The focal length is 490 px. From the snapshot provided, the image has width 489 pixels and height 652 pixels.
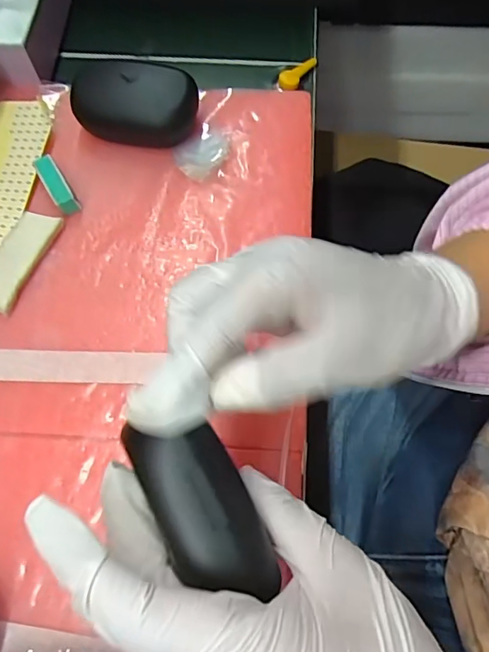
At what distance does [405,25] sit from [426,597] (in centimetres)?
79.4

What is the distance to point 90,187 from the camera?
33.6 centimetres

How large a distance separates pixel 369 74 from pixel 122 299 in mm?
742

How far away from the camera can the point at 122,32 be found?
44.1cm

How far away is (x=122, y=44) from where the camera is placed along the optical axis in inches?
17.80

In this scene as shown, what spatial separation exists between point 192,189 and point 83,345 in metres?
0.130

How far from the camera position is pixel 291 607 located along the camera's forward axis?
15.3 cm

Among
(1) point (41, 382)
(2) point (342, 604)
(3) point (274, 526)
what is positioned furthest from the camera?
(1) point (41, 382)

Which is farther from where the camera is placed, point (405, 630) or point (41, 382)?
point (41, 382)

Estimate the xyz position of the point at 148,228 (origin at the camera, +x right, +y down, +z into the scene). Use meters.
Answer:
(-0.064, -0.064, 0.324)

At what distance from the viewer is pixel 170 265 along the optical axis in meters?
0.317

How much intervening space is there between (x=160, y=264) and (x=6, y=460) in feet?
0.480

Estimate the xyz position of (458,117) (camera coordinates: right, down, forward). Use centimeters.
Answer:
(41.8, -40.8, 95.7)

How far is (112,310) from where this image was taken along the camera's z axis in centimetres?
30.5

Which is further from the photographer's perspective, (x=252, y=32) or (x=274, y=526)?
(x=252, y=32)

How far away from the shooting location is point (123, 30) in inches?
17.28

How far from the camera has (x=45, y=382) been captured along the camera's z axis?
11.34 inches

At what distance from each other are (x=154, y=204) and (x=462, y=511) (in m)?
0.261

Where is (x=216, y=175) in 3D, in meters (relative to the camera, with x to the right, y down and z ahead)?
(-0.020, -0.104, 0.338)

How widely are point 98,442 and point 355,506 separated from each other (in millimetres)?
222

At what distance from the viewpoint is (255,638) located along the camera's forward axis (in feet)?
0.455

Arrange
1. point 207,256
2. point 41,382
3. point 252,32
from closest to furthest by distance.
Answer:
1. point 41,382
2. point 207,256
3. point 252,32

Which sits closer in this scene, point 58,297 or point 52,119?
point 58,297
